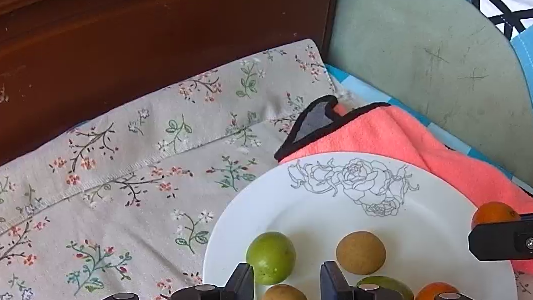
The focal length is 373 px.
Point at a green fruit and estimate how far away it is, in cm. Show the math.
Location: (270, 257)
Edge pixels: (260, 234), (282, 281)
Span in pixels = √((282 − 260)² + (281 − 234)²) = 52 px
Physical span ≈ 3.0 cm
Depth = focal length × physical span / span in pixels = 373 × 3.0 / 52 = 21.5 cm
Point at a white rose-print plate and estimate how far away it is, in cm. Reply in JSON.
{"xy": [389, 215], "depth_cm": 26.2}
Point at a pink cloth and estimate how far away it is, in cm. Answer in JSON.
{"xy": [389, 135], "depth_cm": 30.1}
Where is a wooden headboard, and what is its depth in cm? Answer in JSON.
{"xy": [114, 12], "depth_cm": 25.0}
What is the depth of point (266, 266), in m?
0.202
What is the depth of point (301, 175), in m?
0.274
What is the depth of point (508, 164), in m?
0.344
